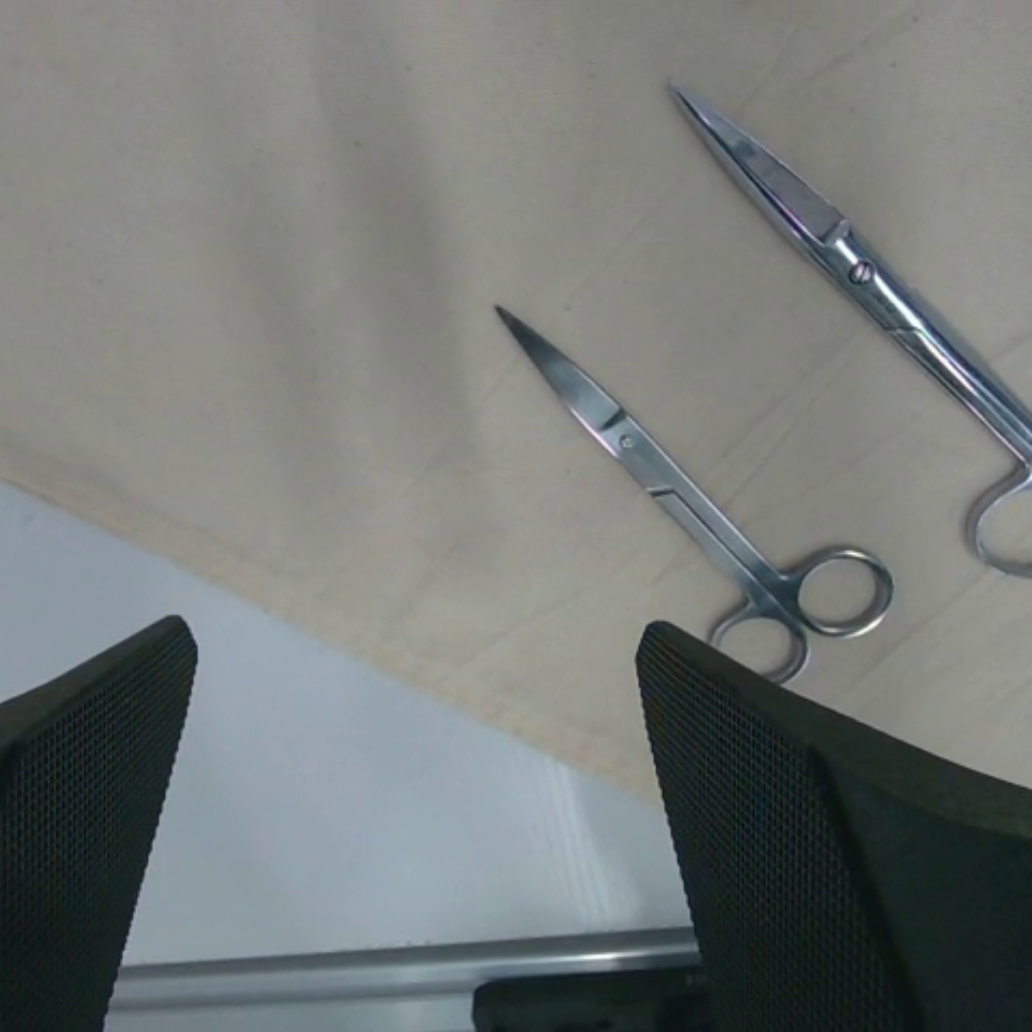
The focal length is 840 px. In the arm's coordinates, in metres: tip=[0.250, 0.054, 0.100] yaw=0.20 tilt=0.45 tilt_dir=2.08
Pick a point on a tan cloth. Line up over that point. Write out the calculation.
Tan cloth: pixel (170, 263)
Going straight down, the gripper lands at: (464, 466)
Gap right in the picture: about -0.075 m
Gap up in the picture: about 0.052 m
Picture right, in the arm's axes = (cos(yaw), sin(yaw)) = (cos(0.20), sin(0.20)) = (0.980, 0.199)
Picture up, in the arm's axes = (-sin(yaw), cos(yaw)) = (-0.199, 0.980)
Move = gap right * picture right + gap up * picture up = -0.075 * (0.980, 0.199) + 0.052 * (-0.199, 0.980) = (-0.084, 0.036) m
New position = tip + move = (0.250, 0.054) + (-0.084, 0.036) = (0.166, 0.090) m
Length of the move = sqrt((-0.084)^2 + 0.036^2) = 0.091 m
Already lined up (within 0.02 m)? 0.091 >= 0.02, so no
